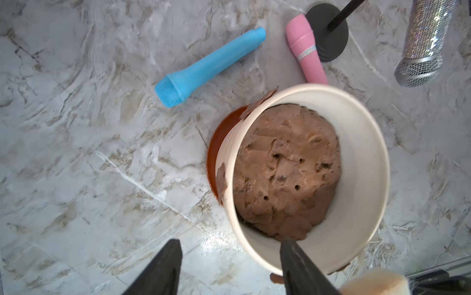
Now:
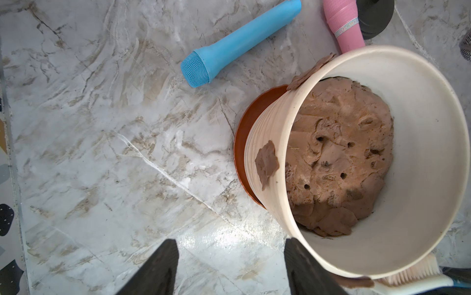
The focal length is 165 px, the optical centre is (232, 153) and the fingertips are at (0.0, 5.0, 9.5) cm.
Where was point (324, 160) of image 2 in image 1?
[279, 174]
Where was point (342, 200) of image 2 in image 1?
[297, 208]
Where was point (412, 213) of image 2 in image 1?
[352, 218]
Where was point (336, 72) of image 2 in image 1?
[284, 101]
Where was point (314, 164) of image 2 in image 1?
[271, 178]
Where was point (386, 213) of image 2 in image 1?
[335, 219]
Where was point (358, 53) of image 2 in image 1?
[295, 90]
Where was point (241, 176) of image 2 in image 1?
[213, 188]
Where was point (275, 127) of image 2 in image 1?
[227, 151]
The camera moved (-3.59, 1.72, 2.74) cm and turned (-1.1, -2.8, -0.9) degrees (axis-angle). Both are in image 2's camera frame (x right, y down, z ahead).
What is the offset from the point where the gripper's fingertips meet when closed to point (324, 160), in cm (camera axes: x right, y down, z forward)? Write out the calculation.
Same point in image 1: (279, 174)
Lens distortion: small
With the camera's turn undone = (279, 174) rotated by (1.1, 2.8, 0.9) degrees = (287, 172)
Shift in x = 287 - 324 = -37 px
Pixels from centre = 287 - 232 = 55 px
Depth = (focal length × move right - pixels from centre × move ahead) / shift = (165 × (-3.59) - 55 × 2.74) / (-37) = (-592.35 - 150.7) / (-37) = -743.05 / (-37) = 20.1 cm
Right of the camera = (x - centre x) × depth / focal length = (324 - 232) × 20.1 / 165 = 11.2 cm
Down from the camera = (y - centre y) × depth / focal length = (160 - 153) × 20.1 / 165 = 0.9 cm
Offset = (right, down, depth) - fingertips = (11.2, 0.9, 20.1) - (0.0, 5.0, 9.5) = (11.2, -4.1, 10.6) cm
Is that point where the fingertips would close? no
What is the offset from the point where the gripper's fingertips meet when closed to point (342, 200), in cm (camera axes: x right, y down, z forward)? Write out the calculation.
Same point in image 1: (297, 208)
Lens distortion: small
With the camera's turn undone = (297, 208) rotated by (1.1, 2.8, 0.9) degrees = (305, 207)
Shift in x = 305 - 342 = -37 px
Pixels from centre = 305 - 232 = 73 px
Depth = (focal length × move right - pixels from centre × move ahead) / shift = (165 × (-3.59) - 73 × 2.74) / (-37) = (-592.35 - 200.02) / (-37) = -792.37 / (-37) = 21.4 cm
Right of the camera ≈ 14.4 cm
Down from the camera ≈ 5.6 cm
Offset = (right, down, depth) - fingertips = (14.4, 5.6, 21.4) - (0.0, 5.0, 9.5) = (14.4, 0.6, 11.9) cm
Is that point where the fingertips would close? no
